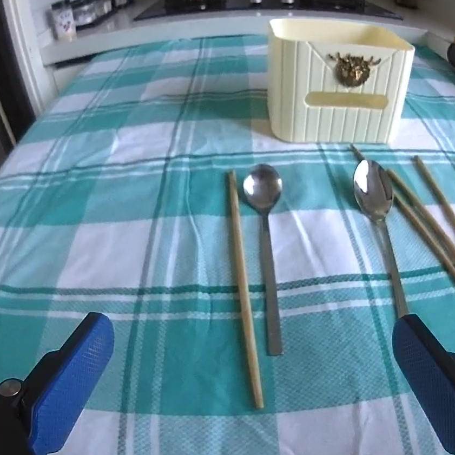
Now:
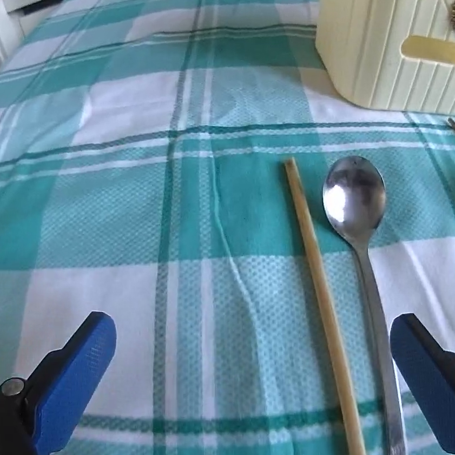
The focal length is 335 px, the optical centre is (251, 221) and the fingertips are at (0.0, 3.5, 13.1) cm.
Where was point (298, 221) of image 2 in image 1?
[230, 200]
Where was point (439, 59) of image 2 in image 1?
[334, 104]
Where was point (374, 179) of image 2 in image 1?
[272, 174]
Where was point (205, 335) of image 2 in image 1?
[172, 249]
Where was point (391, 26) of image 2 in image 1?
[296, 87]
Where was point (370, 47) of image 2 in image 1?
[286, 102]
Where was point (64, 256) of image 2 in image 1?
[100, 217]
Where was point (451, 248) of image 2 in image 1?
[325, 214]
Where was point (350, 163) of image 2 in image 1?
[260, 167]
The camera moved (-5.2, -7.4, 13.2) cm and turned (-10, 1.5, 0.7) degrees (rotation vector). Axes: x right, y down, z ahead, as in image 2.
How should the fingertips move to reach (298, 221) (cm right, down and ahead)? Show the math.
In image 1: (230, 200)
Lens distortion: small
Without the rotation = (230, 200) rotated by (10, -1.5, -0.7) degrees = (220, 140)
Disparity in y = 140 - 221 = -81 px
Pixels from centre = 140 - 221 = -81 px
Depth = (focal length × move down - pixels from centre × move ahead) / disparity = (335 × (-7.4) - (-81) × 13.2) / (-81) = (-2479 - (-1069.2)) / (-81) = -1409.8 / (-81) = 17.4 cm
Right of the camera = (x - centre x) × depth / focal length = (298 - 251) × 17.4 / 335 = 2.4 cm
Down from the camera = (y - centre y) × depth / focal length = (221 - 221) × 17.4 / 335 = 0.0 cm
Offset = (right, down, depth) - fingertips = (2.4, 0.0, 17.4) - (0.0, 3.5, 13.1) = (2.4, -3.5, 4.3) cm
Would the fingertips close on that exact spot? no
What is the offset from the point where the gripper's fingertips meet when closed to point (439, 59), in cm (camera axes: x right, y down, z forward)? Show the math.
In image 1: (334, 104)
Lens distortion: too large to triangulate
Depth by eye ≈ 19.0 cm
Right of the camera ≈ 13.4 cm
Down from the camera ≈ -11.5 cm
Offset = (right, down, depth) - fingertips = (13.4, -11.5, 19.0) - (0.0, 3.5, 13.1) = (13.4, -15.0, 5.9) cm
Would the fingertips close on that exact spot? no
